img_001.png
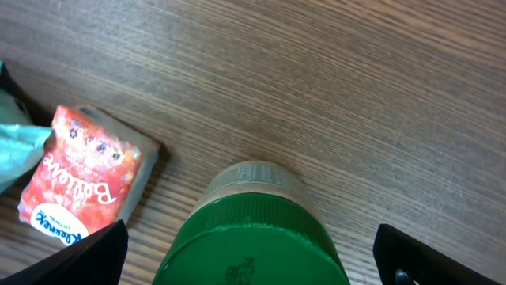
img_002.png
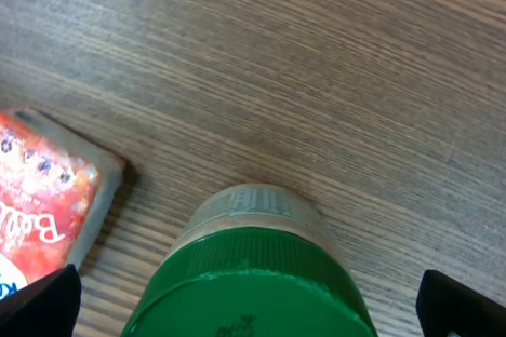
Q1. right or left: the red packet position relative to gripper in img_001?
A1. left

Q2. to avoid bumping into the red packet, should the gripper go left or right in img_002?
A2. right

